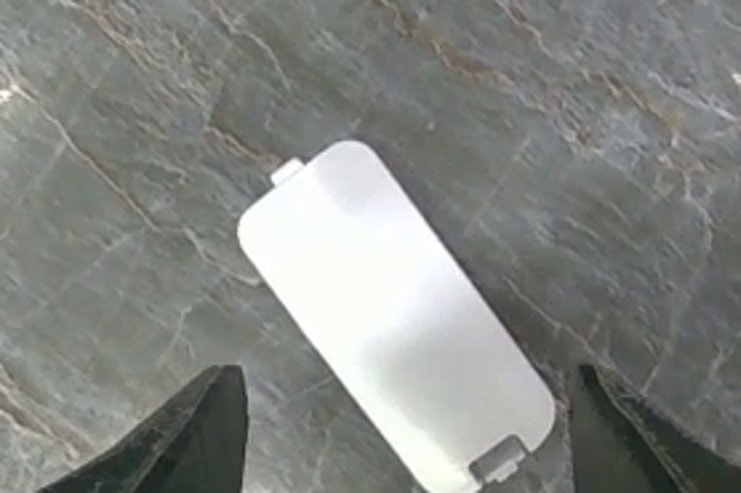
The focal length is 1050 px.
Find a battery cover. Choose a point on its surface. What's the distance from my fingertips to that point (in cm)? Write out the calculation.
Where the fingertips would meet: at (403, 388), depth ≈ 14.9 cm
Battery cover: at (337, 238), depth ≈ 17.5 cm
Forward = object depth - fingertip depth = 17.5 - 14.9 = 2.6 cm
Right of the fingertips ≈ -1.1 cm
Down from the fingertips ≈ -2.2 cm
Straight-line distance = √(forward² + right² + down²) = √(2.6² + (-1.1)² + (-2.2)²) = 3.6 cm
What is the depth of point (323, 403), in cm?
18.0
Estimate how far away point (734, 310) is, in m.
0.180
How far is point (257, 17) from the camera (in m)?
0.172
